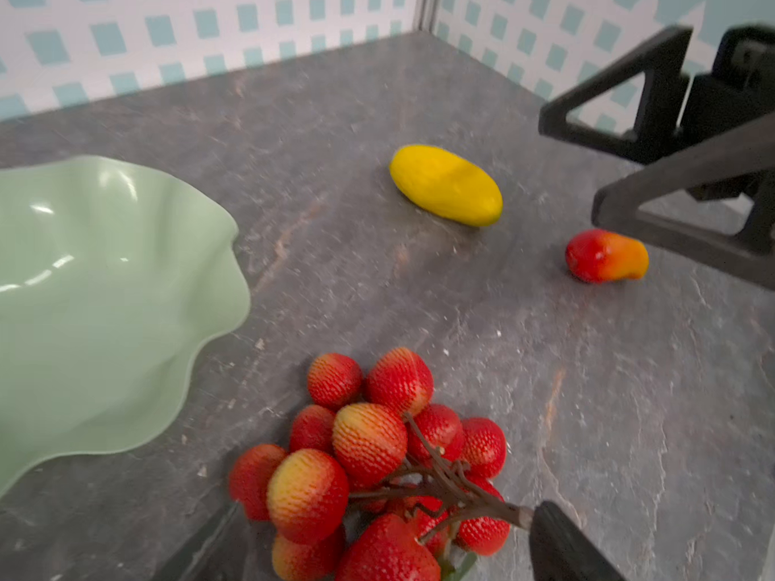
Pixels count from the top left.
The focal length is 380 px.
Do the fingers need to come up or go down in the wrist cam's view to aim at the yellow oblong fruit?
up

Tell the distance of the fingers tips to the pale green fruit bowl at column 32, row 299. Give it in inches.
12.3 inches

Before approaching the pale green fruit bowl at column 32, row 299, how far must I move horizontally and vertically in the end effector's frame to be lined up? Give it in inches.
left by 9.8 inches, down by 1.1 inches

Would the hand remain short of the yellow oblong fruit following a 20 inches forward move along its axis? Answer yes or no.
no

